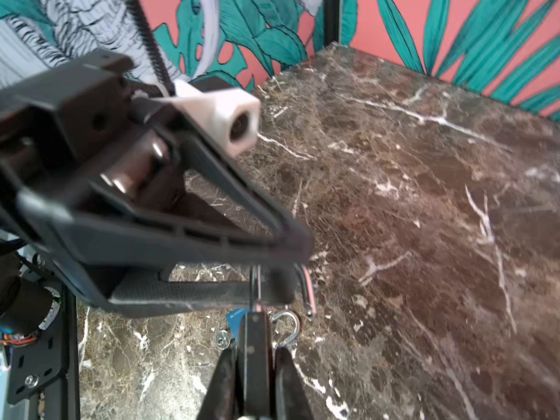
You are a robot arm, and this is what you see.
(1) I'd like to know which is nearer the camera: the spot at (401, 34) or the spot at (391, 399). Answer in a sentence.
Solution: Of the spot at (401, 34) and the spot at (391, 399), nearest the camera position is the spot at (391, 399).
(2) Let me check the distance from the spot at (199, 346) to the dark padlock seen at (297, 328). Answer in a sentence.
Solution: In the real scene, the spot at (199, 346) and the dark padlock seen at (297, 328) are separated by 116 millimetres, point to point.
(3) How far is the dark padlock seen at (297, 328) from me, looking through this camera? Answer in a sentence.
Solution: The dark padlock seen at (297, 328) has a depth from the camera of 275 millimetres.
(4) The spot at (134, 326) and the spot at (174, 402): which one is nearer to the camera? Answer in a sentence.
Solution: Between the spot at (174, 402) and the spot at (134, 326), the nearer to the camera turns out to be the spot at (174, 402).
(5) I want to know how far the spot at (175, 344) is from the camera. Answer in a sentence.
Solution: The depth of the spot at (175, 344) is 284 millimetres.
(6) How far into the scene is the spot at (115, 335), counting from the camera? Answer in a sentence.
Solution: The spot at (115, 335) has a depth from the camera of 298 millimetres.
